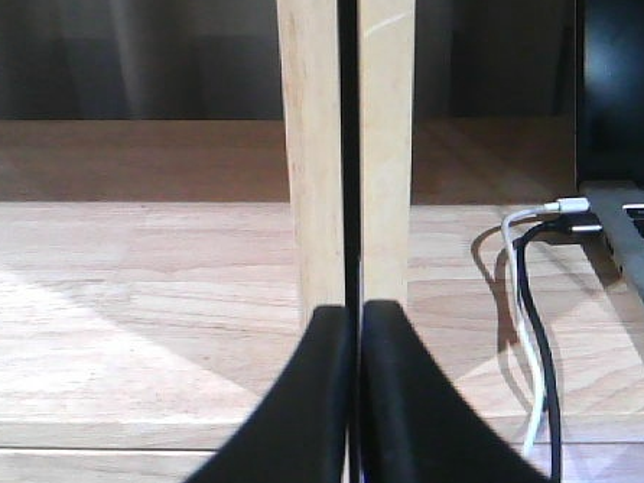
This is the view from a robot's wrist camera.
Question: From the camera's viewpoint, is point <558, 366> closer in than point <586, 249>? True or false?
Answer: true

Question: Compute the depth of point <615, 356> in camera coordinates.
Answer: 332 mm

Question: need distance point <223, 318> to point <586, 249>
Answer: 205 mm

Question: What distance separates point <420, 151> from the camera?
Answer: 513 mm

